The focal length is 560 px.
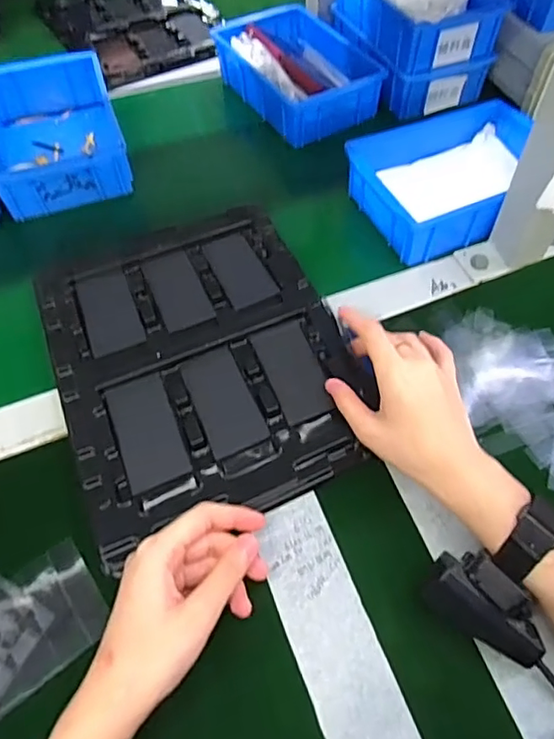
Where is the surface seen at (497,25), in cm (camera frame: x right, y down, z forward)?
(25.7, -40.1, 58.8)

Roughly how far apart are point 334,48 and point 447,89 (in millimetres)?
151

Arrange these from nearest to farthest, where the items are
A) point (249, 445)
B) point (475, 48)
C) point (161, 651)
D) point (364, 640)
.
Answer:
point (161, 651)
point (364, 640)
point (249, 445)
point (475, 48)

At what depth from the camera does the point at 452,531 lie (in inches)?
15.63

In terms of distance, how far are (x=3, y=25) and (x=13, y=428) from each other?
0.66 metres

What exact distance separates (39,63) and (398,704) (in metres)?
0.72

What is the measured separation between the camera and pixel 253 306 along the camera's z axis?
1.584 feet

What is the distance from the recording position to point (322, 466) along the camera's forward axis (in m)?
0.41

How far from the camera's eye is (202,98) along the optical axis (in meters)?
0.70

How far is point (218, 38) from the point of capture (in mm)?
651

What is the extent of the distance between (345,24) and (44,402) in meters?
0.59

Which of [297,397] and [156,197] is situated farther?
[156,197]

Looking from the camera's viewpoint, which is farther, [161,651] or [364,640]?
[364,640]

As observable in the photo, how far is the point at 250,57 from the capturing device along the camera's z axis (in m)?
0.63

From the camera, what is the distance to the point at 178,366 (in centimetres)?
45.8

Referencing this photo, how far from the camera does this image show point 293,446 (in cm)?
41.9

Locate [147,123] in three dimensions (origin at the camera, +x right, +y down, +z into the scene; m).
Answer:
(-0.163, -0.315, 0.686)

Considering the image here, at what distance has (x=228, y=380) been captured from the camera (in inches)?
17.71

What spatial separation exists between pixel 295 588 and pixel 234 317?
214mm

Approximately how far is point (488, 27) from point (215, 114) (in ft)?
1.16

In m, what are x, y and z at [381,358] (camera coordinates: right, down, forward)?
(0.074, -0.009, 0.387)

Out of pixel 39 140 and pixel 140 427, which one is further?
pixel 39 140

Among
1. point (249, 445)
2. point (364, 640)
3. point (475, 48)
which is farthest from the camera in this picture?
point (475, 48)
